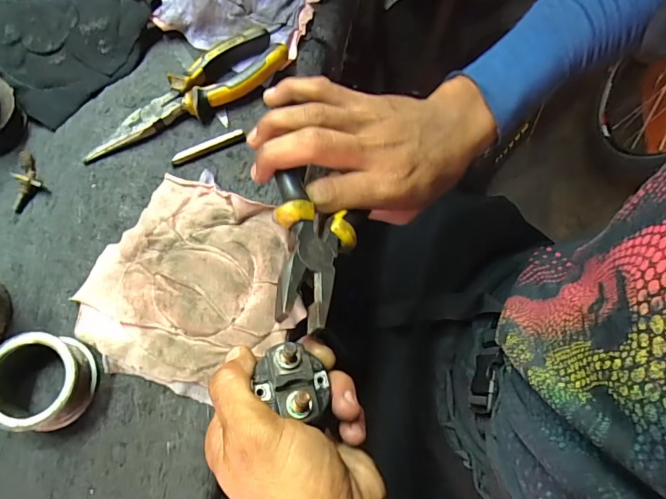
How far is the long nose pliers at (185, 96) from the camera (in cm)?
36.2
